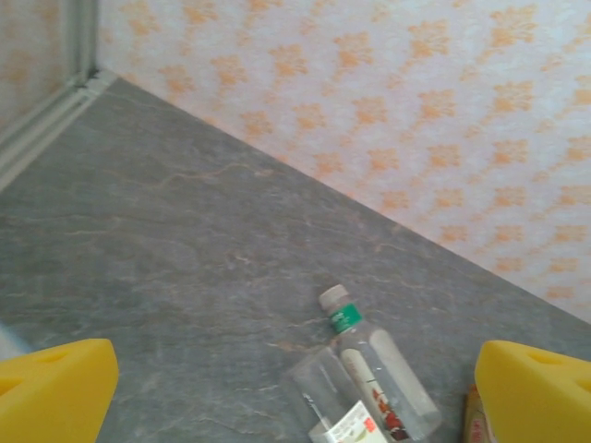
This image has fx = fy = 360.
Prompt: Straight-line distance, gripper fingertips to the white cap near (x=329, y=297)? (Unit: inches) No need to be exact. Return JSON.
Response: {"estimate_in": 16}

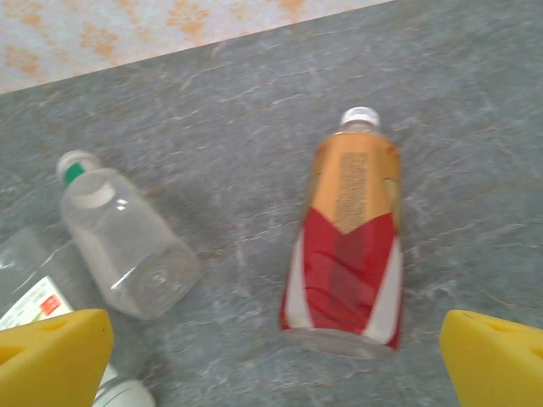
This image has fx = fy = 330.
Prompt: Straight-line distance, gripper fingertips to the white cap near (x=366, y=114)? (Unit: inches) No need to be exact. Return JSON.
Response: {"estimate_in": 8}

